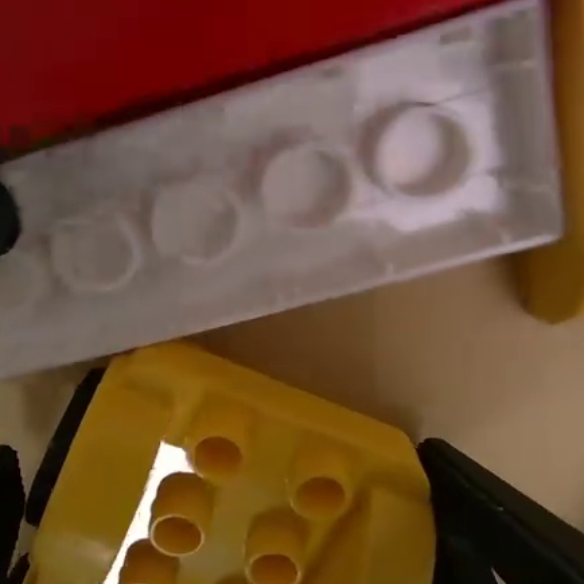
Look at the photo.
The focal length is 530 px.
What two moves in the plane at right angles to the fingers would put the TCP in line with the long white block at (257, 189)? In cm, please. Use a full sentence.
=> To point right at the long white block at (257, 189), I need to shift 0.5 cm right and 5.2 cm up.
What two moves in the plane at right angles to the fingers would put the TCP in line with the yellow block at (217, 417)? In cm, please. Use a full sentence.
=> To point right at the yellow block at (217, 417), I need to shift 0.0 cm left and 2.0 cm up.
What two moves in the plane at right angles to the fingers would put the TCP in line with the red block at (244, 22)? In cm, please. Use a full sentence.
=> To point right at the red block at (244, 22), I need to shift 0.2 cm right and 7.3 cm up.
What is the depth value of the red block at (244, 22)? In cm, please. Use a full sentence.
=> The red block at (244, 22) has a depth from the camera of 5.0 cm.
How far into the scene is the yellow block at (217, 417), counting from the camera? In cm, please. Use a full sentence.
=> The range from the camera to the yellow block at (217, 417) is 7.8 cm.
